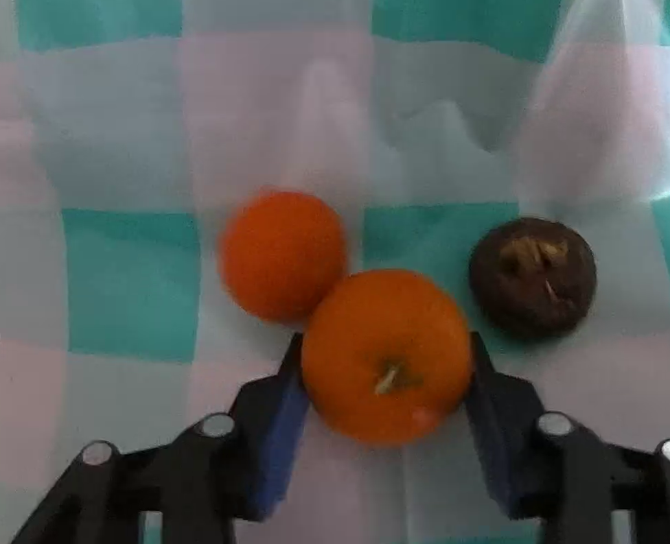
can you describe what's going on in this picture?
a black two-fingered gripper is reaching in from the bottom, with its fingers on either side of an orange fruit. another orange fruit sits just behind it, and a round dark brown item lies off to the right. everything rests on a wrinkled checked cloth in teal, grey and pale pink.
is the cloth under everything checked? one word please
yes
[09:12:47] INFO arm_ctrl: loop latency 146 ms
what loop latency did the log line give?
146 ms
Is the distance from the camera to the spot at (649,353) greater than the distance to the spot at (89,333)?
No.
what is distance of the dark brown fruit at (533,276) to the camera
11.6 cm.
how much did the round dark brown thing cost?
can't tell from the photo
